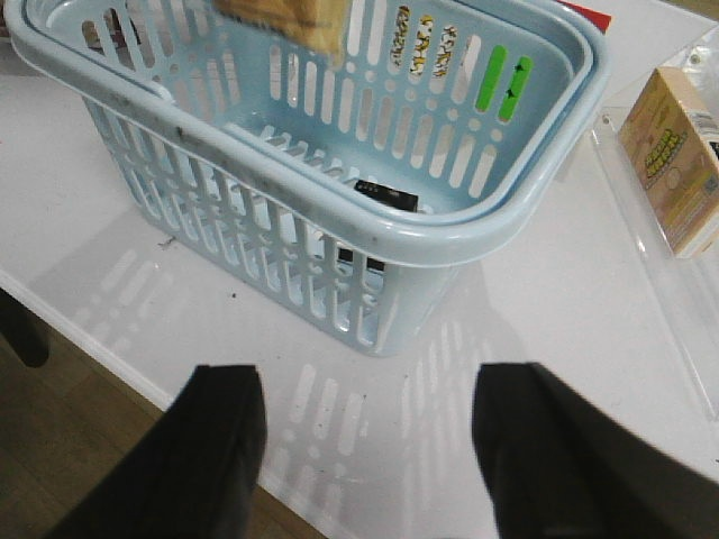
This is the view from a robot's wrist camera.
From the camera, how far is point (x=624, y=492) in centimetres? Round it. 7
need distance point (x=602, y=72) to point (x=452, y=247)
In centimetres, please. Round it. 16
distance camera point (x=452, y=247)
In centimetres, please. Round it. 24
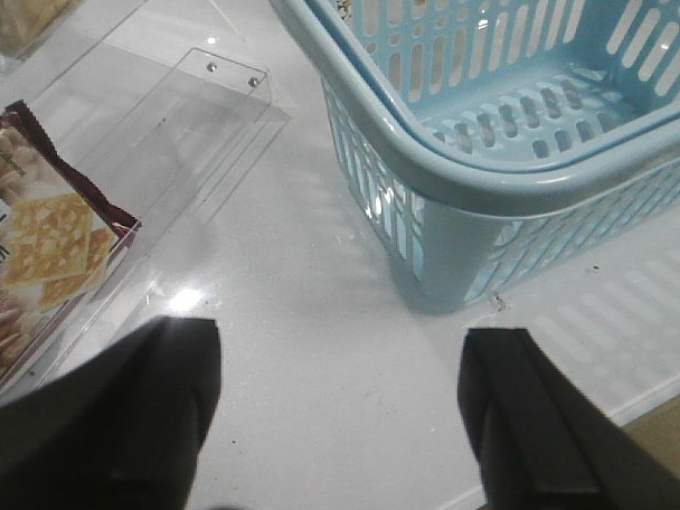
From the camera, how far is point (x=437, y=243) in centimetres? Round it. 29
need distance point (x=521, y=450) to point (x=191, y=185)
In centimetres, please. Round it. 41
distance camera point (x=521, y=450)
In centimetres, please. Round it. 8
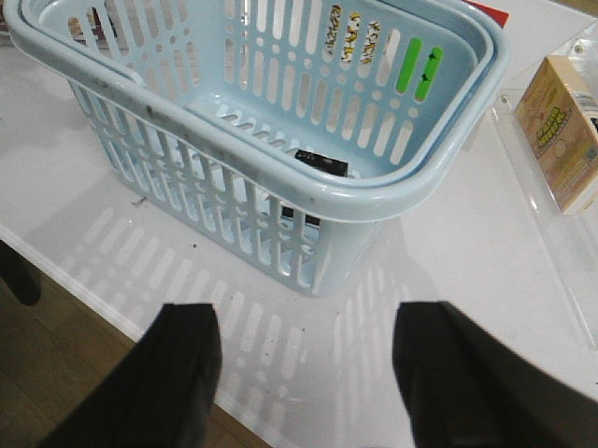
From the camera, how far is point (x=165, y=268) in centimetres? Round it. 41
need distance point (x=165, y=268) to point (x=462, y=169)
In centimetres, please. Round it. 33
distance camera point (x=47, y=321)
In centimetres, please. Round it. 117
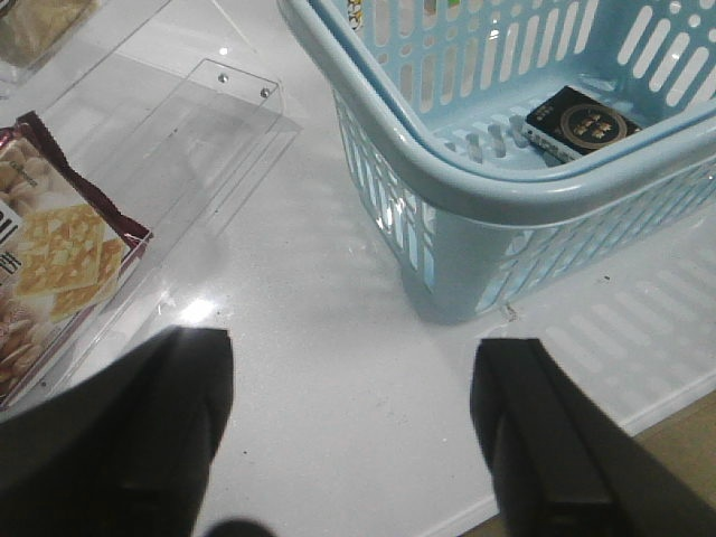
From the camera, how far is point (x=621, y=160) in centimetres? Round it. 21
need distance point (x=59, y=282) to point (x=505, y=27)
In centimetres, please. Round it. 36
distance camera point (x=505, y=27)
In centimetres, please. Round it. 42
